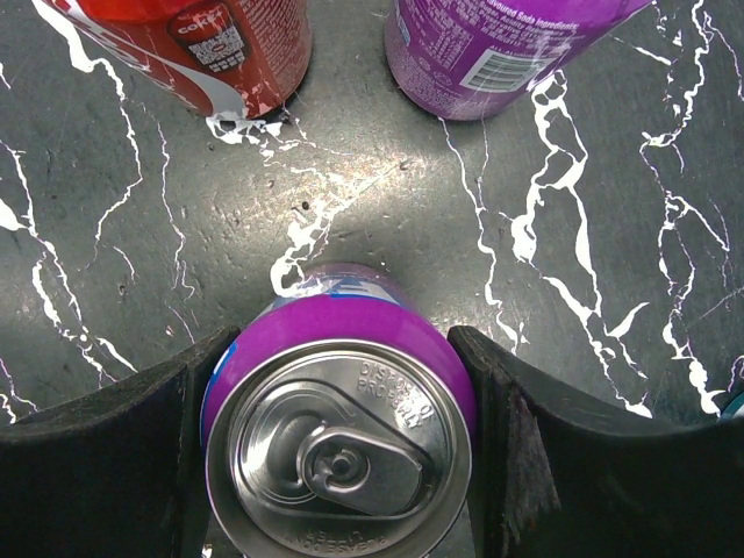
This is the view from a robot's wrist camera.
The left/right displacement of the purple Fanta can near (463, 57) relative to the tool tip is 3.4 centimeters right.
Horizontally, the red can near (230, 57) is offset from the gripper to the left.
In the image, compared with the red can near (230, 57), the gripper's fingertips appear lower.
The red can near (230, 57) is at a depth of 12.2 centimeters.
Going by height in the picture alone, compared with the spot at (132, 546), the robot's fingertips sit higher.
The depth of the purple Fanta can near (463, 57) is 12.8 centimeters.
